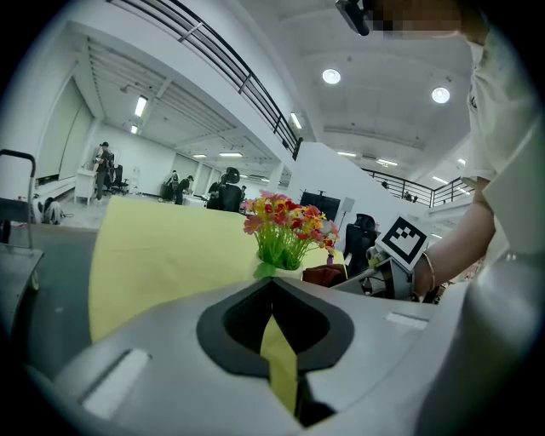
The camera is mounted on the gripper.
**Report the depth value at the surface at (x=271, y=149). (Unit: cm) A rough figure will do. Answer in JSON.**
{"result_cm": 325}

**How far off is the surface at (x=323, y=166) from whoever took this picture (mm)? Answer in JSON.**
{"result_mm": 4173}

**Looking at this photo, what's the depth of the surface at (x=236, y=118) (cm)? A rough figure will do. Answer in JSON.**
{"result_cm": 213}

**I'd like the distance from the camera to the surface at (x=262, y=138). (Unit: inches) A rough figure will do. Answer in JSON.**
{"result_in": 112}

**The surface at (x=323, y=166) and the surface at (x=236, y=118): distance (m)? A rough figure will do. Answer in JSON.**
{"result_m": 3.23}

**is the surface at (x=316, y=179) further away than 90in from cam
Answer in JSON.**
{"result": true}

